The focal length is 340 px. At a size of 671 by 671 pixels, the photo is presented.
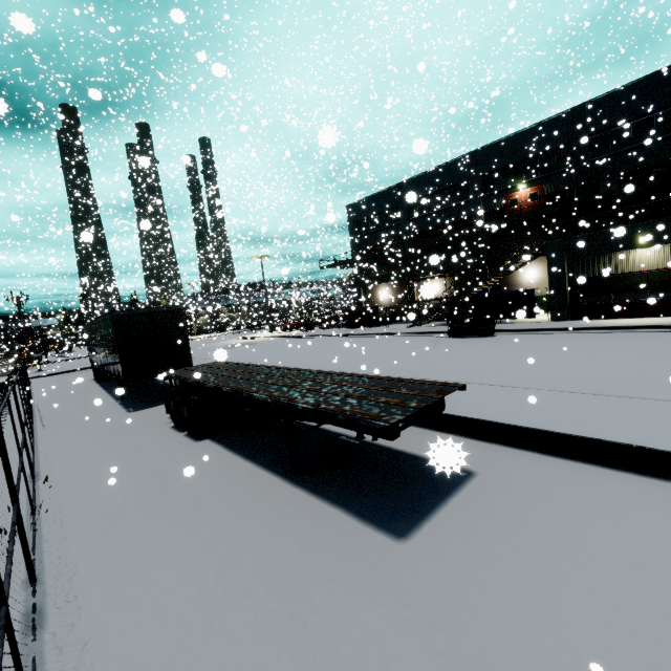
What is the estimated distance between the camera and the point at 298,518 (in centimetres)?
519

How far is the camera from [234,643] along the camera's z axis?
305 centimetres

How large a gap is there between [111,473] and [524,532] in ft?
25.8

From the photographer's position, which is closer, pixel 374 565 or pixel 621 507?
pixel 374 565

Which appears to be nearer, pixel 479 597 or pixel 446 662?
pixel 446 662

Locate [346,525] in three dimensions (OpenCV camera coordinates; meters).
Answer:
(0.16, 2.77, 4.89)

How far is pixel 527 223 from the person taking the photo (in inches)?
1115

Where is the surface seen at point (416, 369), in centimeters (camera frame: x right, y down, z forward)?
(328, 138, 1355)

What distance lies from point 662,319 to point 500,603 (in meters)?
19.8

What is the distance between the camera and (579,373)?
10211mm

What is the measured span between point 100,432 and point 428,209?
33.7 metres

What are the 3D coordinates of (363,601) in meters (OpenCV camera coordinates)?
(0.29, 2.81, 3.54)

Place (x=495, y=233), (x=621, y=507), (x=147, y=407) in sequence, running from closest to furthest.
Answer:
(x=621, y=507), (x=147, y=407), (x=495, y=233)

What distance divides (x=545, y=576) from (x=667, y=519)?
2.01 metres

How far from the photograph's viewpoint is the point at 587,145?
2456 cm

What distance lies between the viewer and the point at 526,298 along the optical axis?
71.7ft

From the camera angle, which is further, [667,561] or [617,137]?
[617,137]

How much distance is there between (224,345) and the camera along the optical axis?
124 feet

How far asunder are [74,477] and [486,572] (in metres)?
7.91

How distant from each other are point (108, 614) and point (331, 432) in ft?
18.3

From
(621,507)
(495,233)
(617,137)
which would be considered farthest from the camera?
(495,233)

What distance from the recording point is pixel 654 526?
4148 mm

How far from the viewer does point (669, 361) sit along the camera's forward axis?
1031cm
